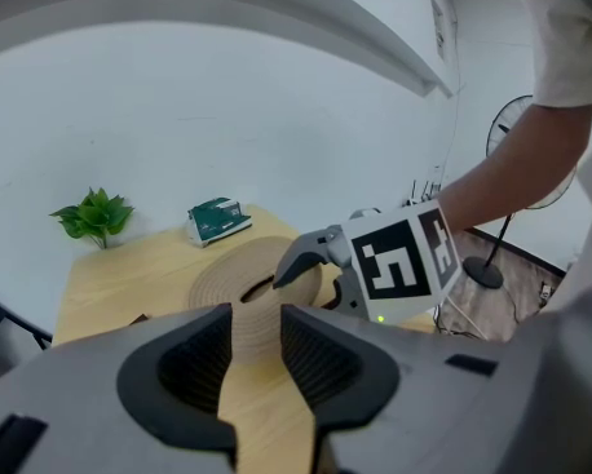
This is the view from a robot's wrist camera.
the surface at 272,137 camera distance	62.7 cm
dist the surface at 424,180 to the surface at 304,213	202.2 cm
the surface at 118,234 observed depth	41.9 cm
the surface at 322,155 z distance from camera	83.2 cm
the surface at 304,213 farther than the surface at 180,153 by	45.7 cm
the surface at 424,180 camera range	213.8 cm
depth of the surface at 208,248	46.7 cm
